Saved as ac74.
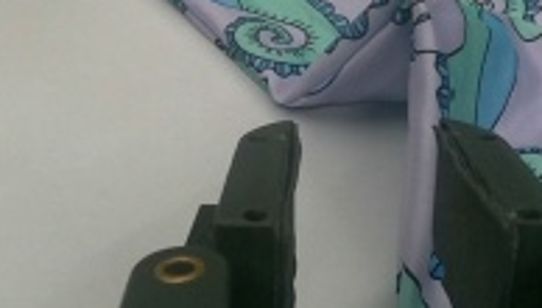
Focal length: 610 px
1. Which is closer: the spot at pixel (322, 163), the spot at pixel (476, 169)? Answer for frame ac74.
the spot at pixel (476, 169)
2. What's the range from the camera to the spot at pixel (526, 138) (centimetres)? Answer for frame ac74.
~15.8 centimeters
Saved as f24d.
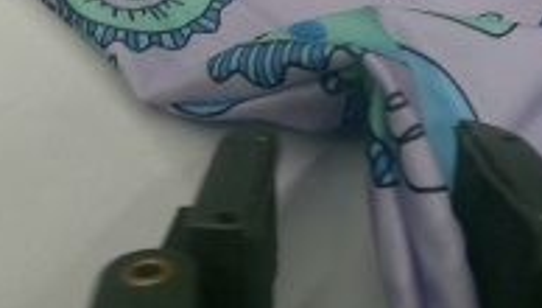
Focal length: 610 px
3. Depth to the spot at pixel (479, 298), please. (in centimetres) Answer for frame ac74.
~7.9 centimeters
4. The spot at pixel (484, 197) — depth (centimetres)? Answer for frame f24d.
~8.1 centimeters
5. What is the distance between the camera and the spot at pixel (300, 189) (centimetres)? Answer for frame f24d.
~9.8 centimeters
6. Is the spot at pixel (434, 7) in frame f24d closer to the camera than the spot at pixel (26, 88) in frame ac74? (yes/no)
yes
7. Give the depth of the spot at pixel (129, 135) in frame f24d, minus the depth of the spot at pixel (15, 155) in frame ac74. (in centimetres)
-6.6 centimeters
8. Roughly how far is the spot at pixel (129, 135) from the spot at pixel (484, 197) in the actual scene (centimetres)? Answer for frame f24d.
~6.6 centimeters
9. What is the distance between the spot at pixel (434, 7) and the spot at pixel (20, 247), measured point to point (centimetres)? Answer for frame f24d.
~9.7 centimeters
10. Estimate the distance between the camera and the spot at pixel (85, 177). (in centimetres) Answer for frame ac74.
~17.4 centimeters
